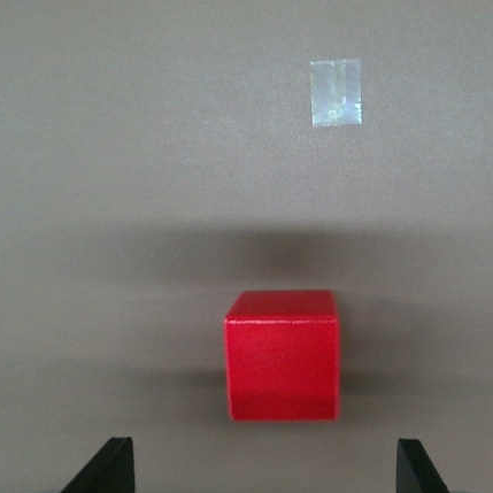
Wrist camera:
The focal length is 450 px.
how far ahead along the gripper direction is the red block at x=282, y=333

about 31 millimetres

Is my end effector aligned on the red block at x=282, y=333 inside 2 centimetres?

no

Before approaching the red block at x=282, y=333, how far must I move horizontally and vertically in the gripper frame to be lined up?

5 millimetres to the right, 37 millimetres up

